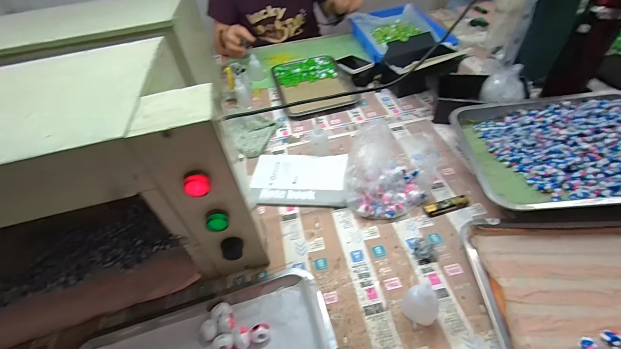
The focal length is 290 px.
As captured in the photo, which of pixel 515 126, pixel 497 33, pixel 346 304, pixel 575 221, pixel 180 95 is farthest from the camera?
pixel 497 33

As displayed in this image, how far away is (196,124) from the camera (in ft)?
0.905

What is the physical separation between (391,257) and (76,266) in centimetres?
51.0

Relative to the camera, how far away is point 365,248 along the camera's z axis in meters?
0.472

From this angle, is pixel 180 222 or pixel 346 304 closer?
pixel 180 222

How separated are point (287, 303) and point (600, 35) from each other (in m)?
0.699

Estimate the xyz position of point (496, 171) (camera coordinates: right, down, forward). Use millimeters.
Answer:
(346, -5, 539)

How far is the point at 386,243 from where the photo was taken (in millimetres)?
478

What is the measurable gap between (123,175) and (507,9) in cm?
90.1

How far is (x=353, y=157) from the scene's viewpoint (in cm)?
53.3

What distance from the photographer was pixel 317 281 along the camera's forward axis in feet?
1.439

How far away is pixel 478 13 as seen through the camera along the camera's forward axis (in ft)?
3.322

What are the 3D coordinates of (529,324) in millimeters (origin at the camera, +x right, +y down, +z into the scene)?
(280, 192, 370)

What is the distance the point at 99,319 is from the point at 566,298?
0.658 metres

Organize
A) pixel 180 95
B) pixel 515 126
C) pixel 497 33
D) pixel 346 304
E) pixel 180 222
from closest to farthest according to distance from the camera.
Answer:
pixel 180 95
pixel 180 222
pixel 346 304
pixel 515 126
pixel 497 33

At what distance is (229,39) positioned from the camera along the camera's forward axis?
81.6 cm

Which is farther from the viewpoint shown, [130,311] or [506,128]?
[506,128]

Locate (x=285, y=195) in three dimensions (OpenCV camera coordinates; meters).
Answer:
(-0.048, 0.041, 0.559)

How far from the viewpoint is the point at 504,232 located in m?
0.458

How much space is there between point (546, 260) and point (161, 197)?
0.537 m

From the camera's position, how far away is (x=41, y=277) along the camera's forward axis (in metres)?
0.467

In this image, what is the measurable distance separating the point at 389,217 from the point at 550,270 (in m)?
0.235

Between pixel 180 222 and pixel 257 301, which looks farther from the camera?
pixel 257 301
